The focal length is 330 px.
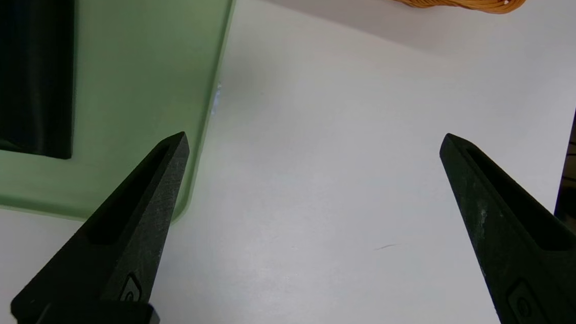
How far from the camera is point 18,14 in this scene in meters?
0.23

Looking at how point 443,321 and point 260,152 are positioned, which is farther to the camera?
point 443,321

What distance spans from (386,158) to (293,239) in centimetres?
12.4

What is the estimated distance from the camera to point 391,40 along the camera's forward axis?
33.7 cm

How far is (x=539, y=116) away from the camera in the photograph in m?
0.38

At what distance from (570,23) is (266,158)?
39.3cm

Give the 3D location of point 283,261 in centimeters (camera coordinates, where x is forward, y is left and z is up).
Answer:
(31.5, 0.5, -9.4)

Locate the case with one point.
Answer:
(16, 60)

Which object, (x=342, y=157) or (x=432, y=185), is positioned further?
(x=432, y=185)

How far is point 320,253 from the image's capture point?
0.32m

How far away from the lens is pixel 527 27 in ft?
1.23

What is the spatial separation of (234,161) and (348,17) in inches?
7.13

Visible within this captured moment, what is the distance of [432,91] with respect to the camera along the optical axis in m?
0.35

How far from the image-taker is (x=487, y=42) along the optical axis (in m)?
0.36

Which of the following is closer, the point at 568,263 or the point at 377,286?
the point at 568,263

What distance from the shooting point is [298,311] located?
0.32 meters

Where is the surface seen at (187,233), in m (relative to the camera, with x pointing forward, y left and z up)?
(0.296, 0.089, -0.064)

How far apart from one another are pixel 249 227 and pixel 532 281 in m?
0.26
